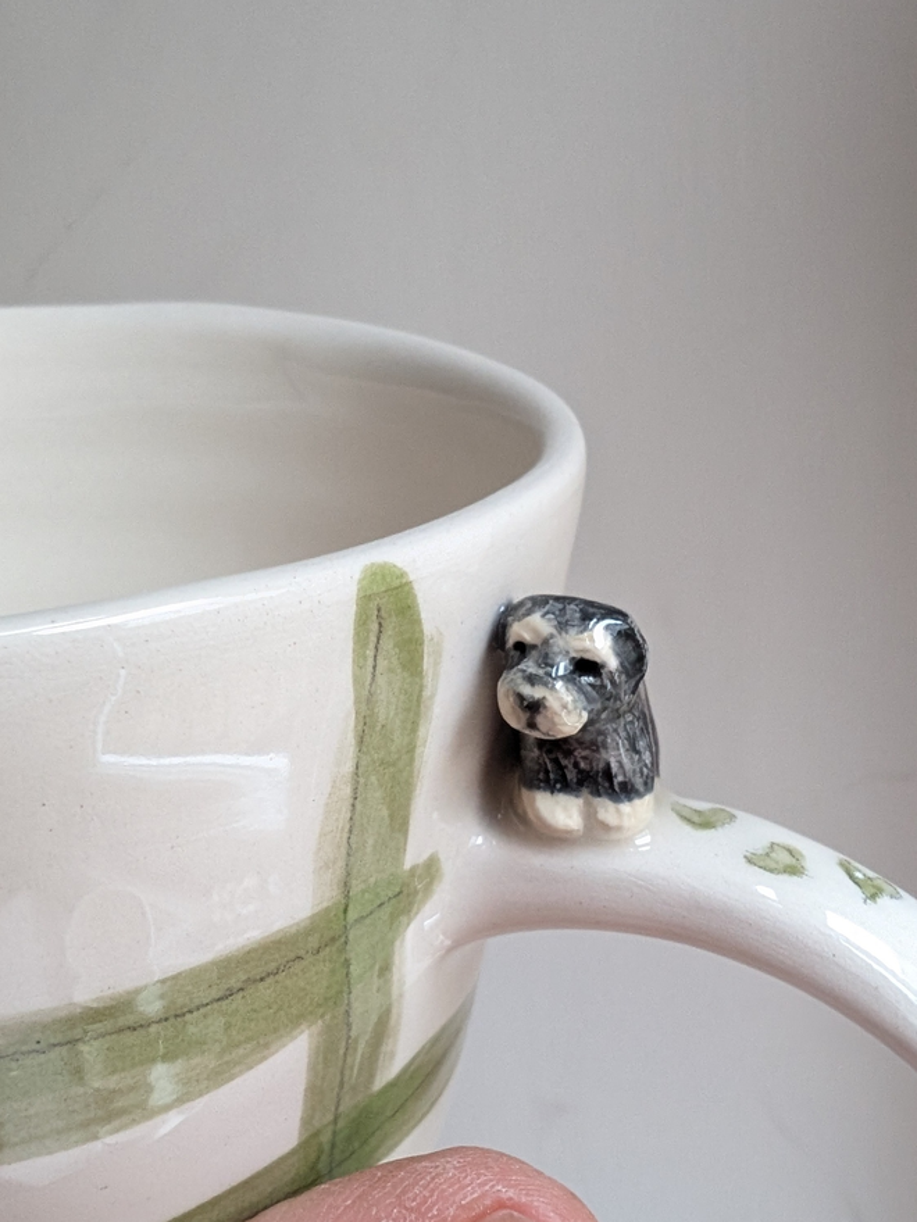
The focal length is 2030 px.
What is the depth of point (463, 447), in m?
0.238
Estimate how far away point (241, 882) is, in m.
0.173
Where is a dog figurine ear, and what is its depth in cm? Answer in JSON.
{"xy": [630, 654], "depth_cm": 18.9}
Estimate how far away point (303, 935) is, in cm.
17.9
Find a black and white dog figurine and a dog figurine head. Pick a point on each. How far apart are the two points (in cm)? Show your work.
Black and white dog figurine: at (578, 714), depth ≈ 18.7 cm
Dog figurine head: at (567, 664), depth ≈ 18.7 cm
Gap across the image ≈ 0.5 cm
Depth gap = 18.7 - 18.7 = 0.0 cm
Distance = sqrt(gap across the image^2 + depth gap^2) = sqrt(0.5^2 + 0.0^2) = 0.5 cm
